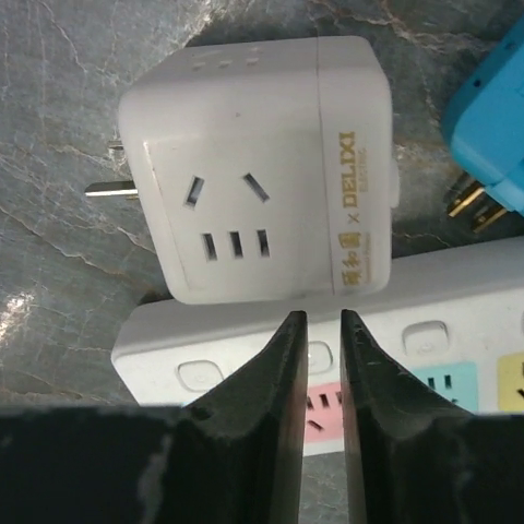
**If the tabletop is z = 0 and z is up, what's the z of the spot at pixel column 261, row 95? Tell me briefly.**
Its height is 0.06m.

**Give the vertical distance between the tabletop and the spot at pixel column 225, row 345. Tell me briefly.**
Its height is 0.03m.

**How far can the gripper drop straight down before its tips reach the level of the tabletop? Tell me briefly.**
The drop is 0.04m.

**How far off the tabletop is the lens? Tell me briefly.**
It's 0.15m up.

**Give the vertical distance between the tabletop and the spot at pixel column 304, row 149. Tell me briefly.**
It's 0.06m up.

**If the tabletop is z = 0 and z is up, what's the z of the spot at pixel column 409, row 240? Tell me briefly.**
Its height is 0.00m.

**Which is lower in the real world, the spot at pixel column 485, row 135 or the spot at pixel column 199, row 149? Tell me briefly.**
The spot at pixel column 485, row 135 is lower.

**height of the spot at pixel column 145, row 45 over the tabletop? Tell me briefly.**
It's 0.00m up.

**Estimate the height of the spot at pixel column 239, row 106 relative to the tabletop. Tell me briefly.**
Its height is 0.06m.

